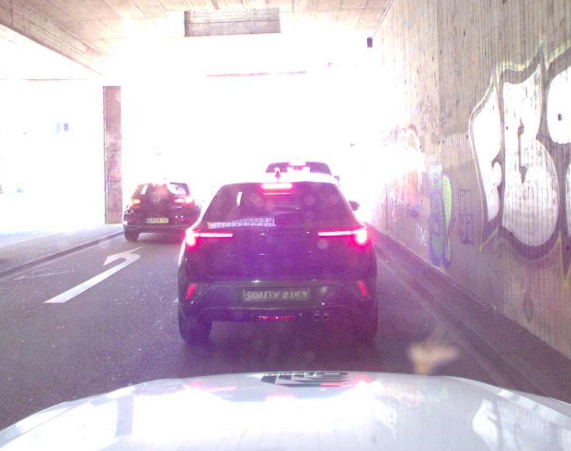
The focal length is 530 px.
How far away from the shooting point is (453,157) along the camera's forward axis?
6.69m

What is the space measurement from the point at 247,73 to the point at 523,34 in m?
13.7

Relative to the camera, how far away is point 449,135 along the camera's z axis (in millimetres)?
6857

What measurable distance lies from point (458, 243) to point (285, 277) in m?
3.13

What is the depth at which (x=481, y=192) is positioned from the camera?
5.77 metres

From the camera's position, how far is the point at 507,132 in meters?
4.98

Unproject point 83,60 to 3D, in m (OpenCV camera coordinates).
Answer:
(-4.85, -3.96, 12.57)

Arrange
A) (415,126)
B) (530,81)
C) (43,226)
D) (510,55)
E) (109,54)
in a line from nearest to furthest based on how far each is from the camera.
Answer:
(530,81) → (510,55) → (415,126) → (109,54) → (43,226)

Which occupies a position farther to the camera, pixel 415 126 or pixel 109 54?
pixel 109 54

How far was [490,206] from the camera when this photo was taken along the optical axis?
552 cm

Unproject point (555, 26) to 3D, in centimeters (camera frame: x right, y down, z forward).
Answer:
(210, -153, 393)

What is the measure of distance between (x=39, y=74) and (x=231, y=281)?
586 inches

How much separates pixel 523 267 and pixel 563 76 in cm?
174

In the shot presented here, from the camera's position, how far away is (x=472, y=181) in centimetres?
605

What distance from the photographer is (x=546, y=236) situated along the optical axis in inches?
171

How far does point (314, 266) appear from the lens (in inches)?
177

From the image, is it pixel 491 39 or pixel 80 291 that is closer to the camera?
pixel 491 39

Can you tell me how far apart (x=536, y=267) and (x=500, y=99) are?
1672 mm

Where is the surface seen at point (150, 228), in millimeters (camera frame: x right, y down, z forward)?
(-2956, 5, 11851)

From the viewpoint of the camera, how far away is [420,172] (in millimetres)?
8618

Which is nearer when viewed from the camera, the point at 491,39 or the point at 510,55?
the point at 510,55

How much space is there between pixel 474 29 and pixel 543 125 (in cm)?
196

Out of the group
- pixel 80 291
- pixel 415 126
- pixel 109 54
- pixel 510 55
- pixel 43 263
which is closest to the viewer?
pixel 510 55
